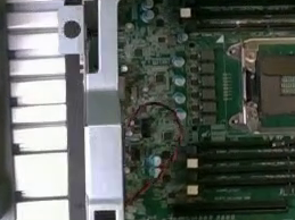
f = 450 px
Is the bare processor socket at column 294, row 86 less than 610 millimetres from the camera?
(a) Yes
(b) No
(a)

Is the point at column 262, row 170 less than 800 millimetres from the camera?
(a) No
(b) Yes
(b)

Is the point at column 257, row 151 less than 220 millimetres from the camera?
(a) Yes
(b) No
(b)

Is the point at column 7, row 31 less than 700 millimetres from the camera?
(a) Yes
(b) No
(a)

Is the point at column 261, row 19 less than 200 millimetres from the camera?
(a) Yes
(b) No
(b)

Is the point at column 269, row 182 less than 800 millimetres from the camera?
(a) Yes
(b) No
(a)

